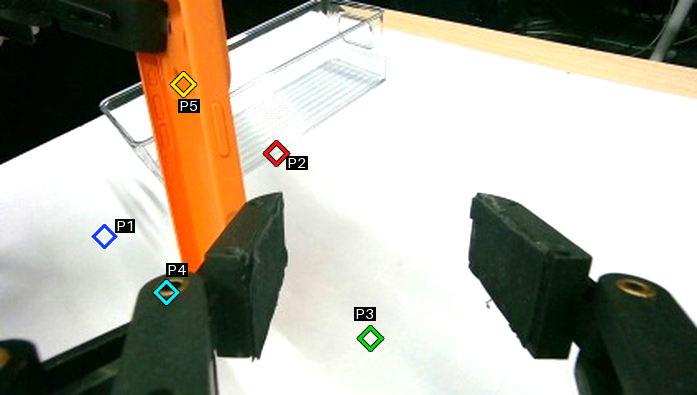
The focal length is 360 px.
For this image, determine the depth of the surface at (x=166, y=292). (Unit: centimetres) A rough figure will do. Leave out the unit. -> 7
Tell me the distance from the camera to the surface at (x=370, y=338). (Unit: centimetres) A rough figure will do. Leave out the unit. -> 20
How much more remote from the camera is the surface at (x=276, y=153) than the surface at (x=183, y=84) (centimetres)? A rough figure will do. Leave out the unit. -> 17
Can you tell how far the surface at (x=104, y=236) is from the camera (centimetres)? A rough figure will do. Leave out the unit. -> 29
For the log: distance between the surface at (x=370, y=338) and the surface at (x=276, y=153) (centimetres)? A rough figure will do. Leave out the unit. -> 19
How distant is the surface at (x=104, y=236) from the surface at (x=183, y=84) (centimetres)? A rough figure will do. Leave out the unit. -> 20
